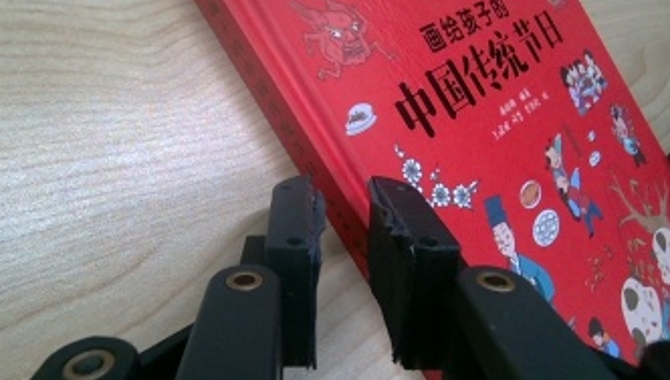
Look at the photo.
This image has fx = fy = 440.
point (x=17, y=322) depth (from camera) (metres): 0.074
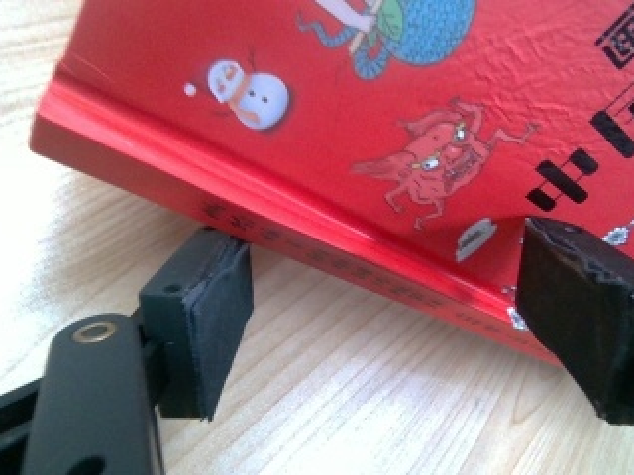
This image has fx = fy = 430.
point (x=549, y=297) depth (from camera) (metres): 0.085
